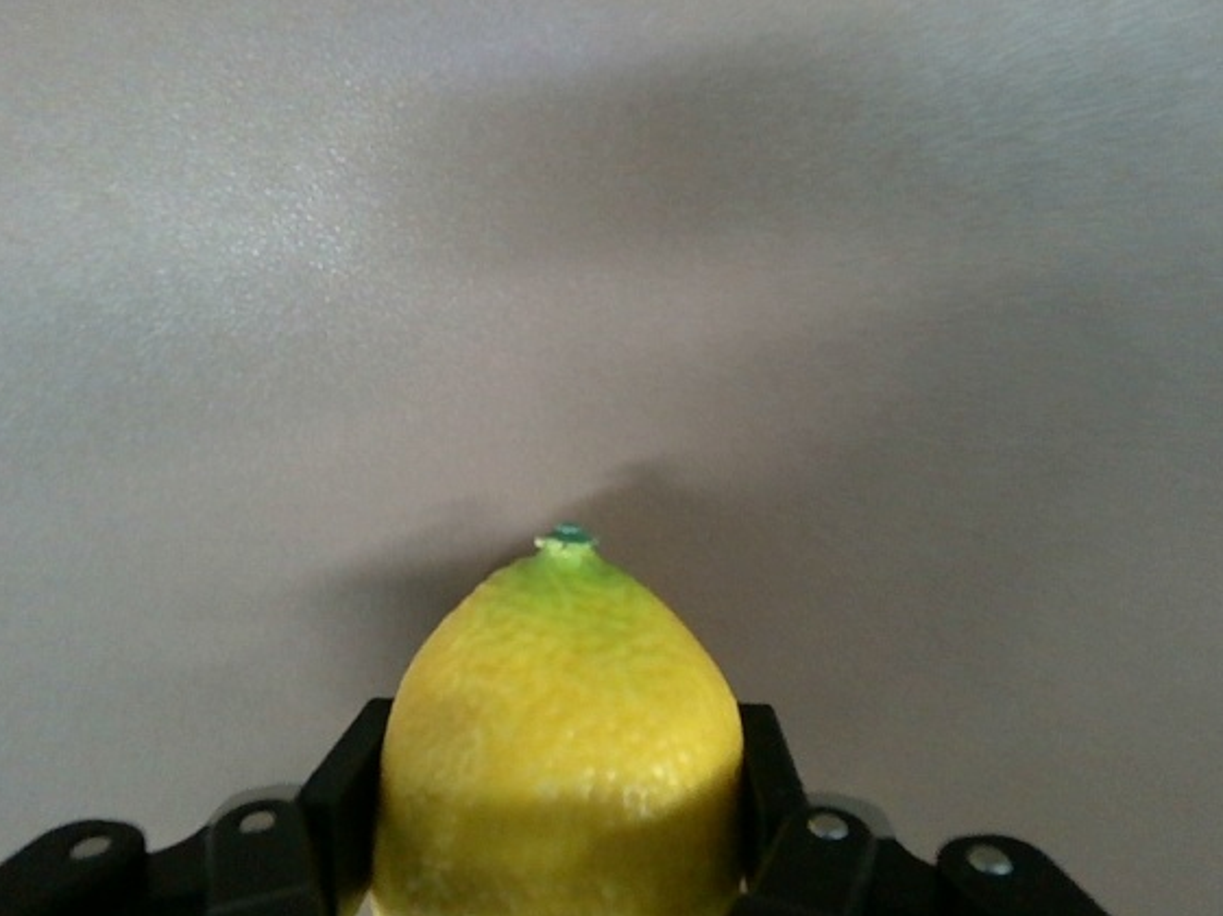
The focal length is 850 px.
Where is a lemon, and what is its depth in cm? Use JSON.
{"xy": [563, 740], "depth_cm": 11.3}
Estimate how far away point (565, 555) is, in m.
0.137
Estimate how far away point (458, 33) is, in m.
0.143
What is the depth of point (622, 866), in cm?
11.0
